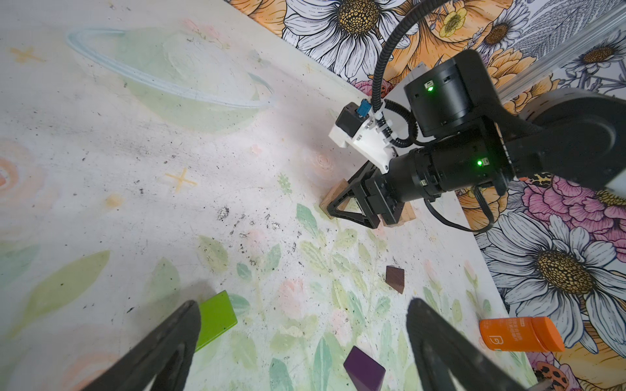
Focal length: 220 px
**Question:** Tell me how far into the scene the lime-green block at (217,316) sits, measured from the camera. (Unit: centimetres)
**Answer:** 19.1cm

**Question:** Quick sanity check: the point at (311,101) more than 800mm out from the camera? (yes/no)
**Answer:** no

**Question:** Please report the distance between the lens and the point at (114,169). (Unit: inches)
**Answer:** 8.7in

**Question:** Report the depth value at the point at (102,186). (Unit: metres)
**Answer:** 0.210m

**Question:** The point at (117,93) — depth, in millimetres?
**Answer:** 258mm

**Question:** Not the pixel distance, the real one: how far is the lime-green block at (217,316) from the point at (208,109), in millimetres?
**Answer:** 255mm

